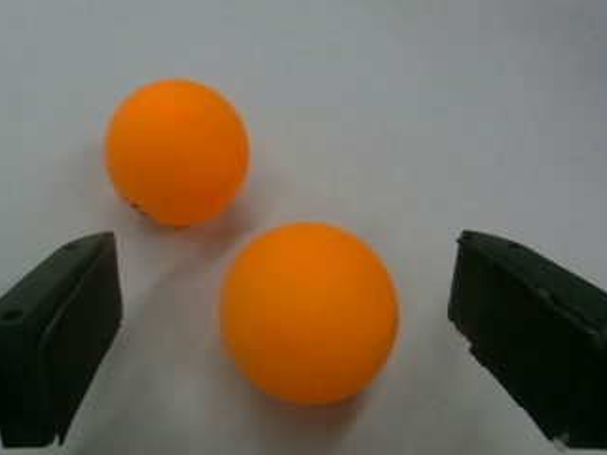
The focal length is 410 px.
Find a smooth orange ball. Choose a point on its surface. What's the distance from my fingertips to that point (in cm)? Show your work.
Where the fingertips would meet: pixel (278, 254), depth: about 11.4 cm
Smooth orange ball: pixel (308, 296), depth: about 8.0 cm
Forward = object depth - fingertip depth = 8.0 - 11.4 = -3.4 cm
Right of the fingertips: about 0.3 cm
Down from the fingertips: about 0.6 cm
Distance = sqrt(forward^2 + right^2 + down^2) = sqrt((-3.4)^2 + 0.3^2 + 0.6^2) = 3.5 cm
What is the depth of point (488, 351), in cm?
8.2
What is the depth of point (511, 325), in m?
0.075
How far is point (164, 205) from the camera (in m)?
0.107
